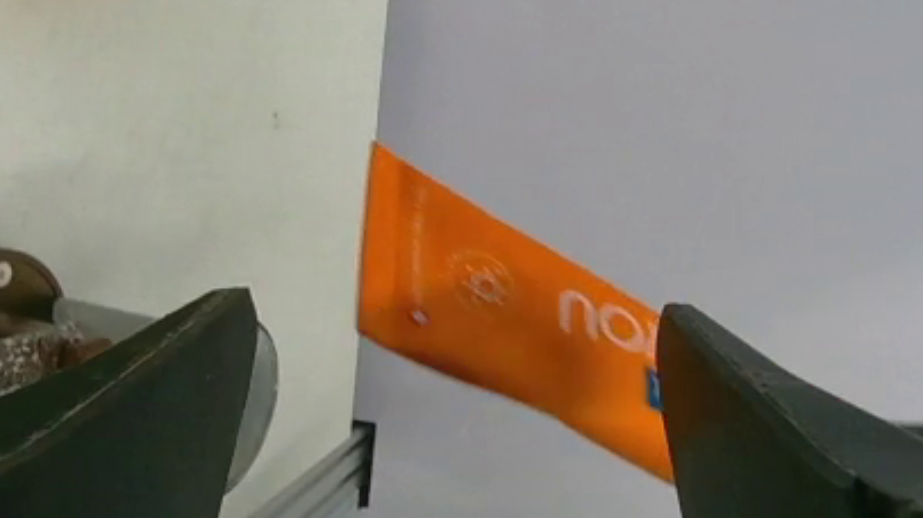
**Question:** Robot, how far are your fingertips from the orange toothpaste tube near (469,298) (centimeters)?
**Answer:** ~0.4 centimeters

